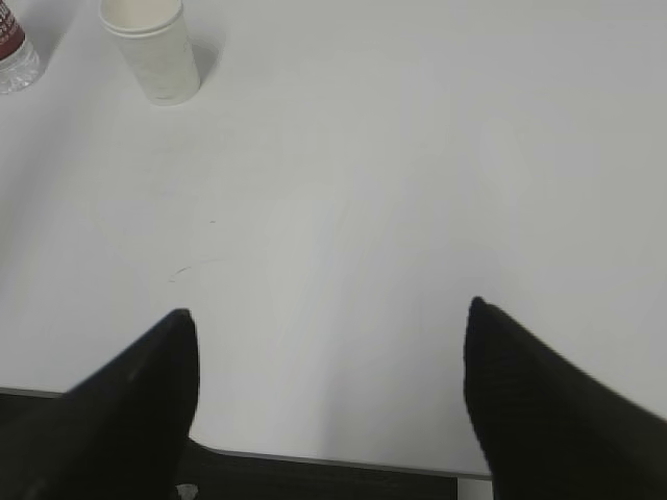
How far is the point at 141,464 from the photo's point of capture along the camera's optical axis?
0.290ft

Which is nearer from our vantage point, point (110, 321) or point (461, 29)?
point (110, 321)

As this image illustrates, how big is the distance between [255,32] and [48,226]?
0.912 feet

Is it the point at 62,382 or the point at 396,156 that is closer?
the point at 62,382

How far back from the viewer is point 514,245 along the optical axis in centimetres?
38.0

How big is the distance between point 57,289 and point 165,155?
0.453ft

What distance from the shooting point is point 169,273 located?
1.247 feet

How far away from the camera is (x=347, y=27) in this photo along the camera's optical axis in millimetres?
532

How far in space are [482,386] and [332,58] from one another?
0.446m

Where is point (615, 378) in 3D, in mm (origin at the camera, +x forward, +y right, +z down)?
(324, 175, 93)

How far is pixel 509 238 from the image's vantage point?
0.383 meters

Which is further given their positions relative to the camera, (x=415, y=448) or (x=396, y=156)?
(x=396, y=156)

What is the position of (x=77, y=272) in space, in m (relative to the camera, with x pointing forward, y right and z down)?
(0.384, -0.192, 0.031)

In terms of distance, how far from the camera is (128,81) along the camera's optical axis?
0.498 meters

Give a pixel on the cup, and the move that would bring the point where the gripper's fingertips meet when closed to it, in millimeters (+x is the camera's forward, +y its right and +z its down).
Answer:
(154,47), offset (291, -144, -172)

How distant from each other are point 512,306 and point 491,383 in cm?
26.7

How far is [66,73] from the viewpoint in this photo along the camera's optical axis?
20.03 inches

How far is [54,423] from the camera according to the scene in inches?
2.93
